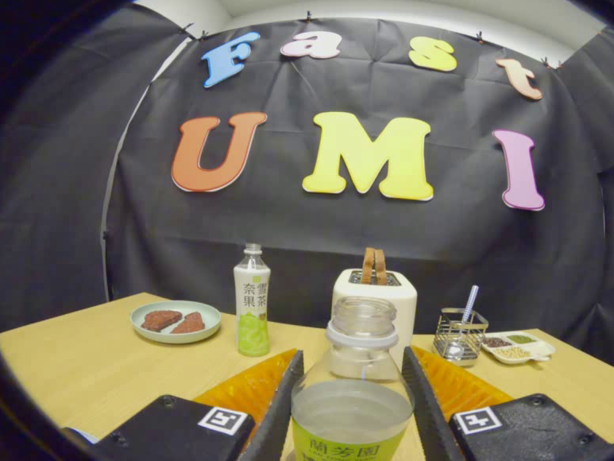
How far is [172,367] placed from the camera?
31.3cm

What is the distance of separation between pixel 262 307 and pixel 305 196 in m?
0.347

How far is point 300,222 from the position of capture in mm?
638

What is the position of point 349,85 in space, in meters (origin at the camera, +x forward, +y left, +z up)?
(0.676, -0.106, 0.529)

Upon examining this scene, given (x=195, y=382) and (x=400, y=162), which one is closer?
(x=195, y=382)

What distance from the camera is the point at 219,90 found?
2.450ft

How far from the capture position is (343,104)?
67.0 cm

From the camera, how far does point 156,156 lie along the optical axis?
73.8 centimetres

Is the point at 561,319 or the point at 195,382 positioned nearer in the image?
the point at 195,382

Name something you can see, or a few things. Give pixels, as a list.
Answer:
- uncapped juice bottle (353, 404)
- wooden table (79, 363)

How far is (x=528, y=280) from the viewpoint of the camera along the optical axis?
512 millimetres

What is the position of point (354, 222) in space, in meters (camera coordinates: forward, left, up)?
(0.618, -0.115, 0.022)

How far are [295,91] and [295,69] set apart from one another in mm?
137

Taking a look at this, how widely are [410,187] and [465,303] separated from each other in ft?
1.255

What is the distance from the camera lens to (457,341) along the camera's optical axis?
1.132 ft

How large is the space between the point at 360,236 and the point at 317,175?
212 millimetres

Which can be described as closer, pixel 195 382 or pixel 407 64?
pixel 195 382

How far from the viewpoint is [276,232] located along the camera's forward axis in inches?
25.33
